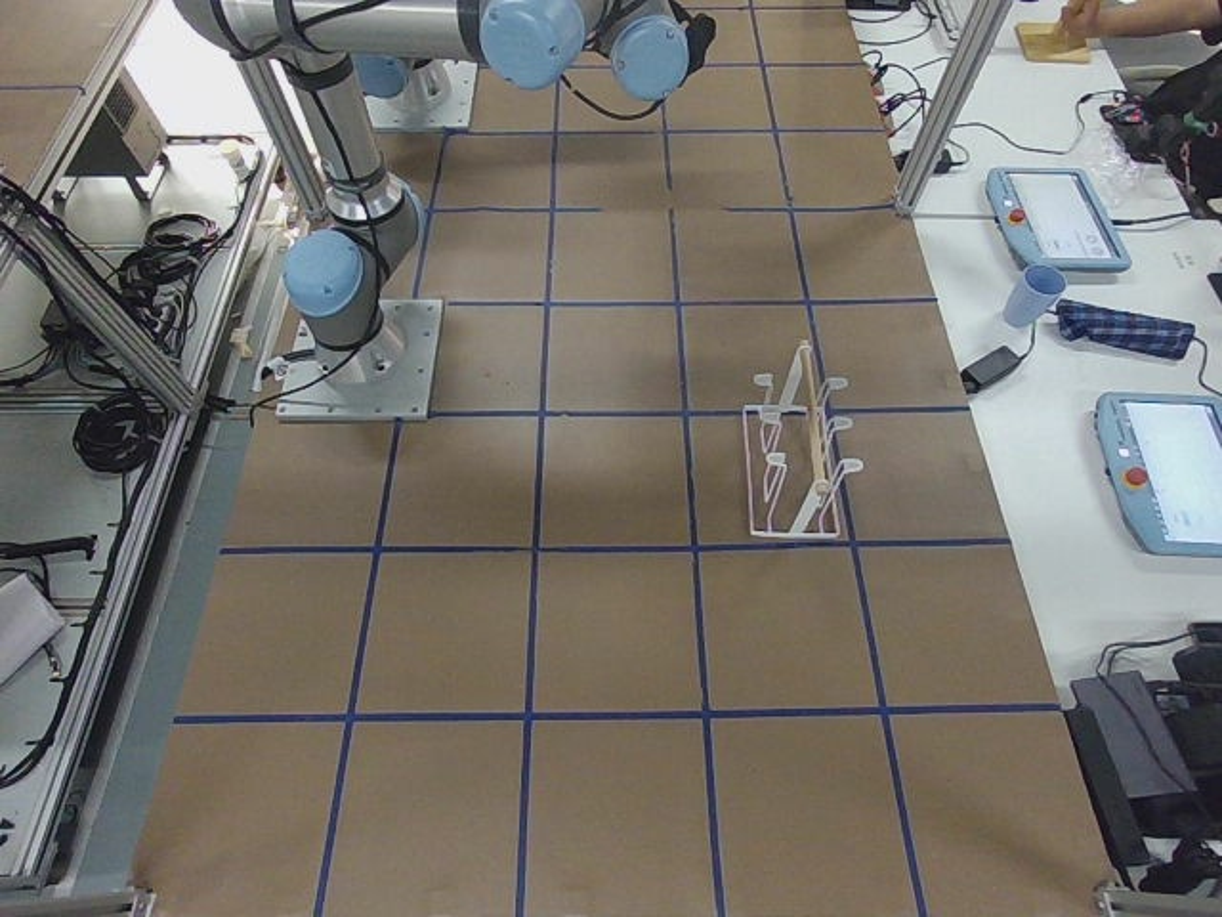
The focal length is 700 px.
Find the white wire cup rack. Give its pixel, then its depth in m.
(795, 472), 1.118 m
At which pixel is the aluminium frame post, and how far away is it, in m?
(944, 117), 1.218 m
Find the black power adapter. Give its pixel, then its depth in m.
(999, 362), 1.299 m
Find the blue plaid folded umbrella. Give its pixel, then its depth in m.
(1171, 339), 1.304 m
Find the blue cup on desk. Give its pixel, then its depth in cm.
(1039, 285), 130.8 cm
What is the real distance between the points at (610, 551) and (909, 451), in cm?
51.5
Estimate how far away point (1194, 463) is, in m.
1.18
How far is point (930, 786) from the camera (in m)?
0.90
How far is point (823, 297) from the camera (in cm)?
130.2
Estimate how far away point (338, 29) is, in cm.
64.0
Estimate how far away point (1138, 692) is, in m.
0.94
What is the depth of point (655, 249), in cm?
136.7
